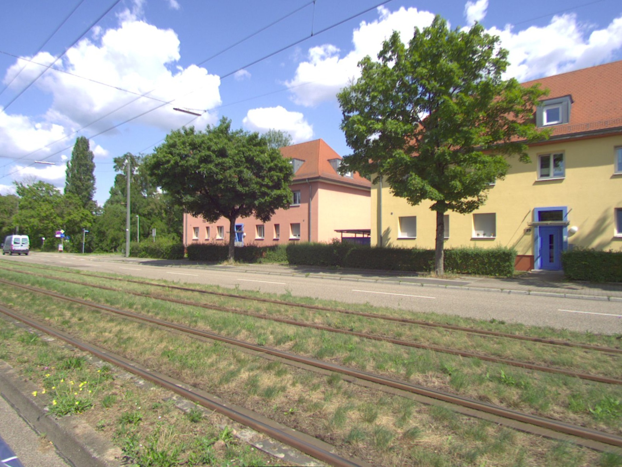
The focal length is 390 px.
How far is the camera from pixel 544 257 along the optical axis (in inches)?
823

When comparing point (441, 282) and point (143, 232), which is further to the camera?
point (143, 232)

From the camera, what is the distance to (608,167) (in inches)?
752

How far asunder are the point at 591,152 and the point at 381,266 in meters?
11.3

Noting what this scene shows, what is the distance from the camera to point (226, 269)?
24.3 meters

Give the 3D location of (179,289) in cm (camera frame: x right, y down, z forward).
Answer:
(-397, 163, 1143)

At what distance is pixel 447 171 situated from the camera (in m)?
20.1

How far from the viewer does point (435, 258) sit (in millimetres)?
19998

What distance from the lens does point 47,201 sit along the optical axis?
65.7m

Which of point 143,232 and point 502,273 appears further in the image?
point 143,232

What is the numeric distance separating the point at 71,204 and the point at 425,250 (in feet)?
203

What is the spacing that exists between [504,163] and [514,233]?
6.19 meters

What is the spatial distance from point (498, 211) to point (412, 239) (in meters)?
5.09

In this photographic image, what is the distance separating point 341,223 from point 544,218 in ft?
56.2

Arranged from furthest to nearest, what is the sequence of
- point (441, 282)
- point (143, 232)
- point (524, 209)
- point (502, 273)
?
1. point (143, 232)
2. point (524, 209)
3. point (502, 273)
4. point (441, 282)

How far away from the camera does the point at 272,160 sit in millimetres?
25903

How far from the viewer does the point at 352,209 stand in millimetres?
36679

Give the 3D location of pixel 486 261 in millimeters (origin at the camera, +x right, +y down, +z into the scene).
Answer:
(8103, 1245, 18553)

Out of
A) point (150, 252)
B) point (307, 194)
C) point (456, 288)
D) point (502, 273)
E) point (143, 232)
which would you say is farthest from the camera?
point (143, 232)

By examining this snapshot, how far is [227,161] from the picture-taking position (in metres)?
24.0

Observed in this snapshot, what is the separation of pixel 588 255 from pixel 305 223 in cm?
2076

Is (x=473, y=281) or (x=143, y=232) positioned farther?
(x=143, y=232)

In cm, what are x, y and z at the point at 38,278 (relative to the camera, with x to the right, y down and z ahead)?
(-1029, 166, 1401)
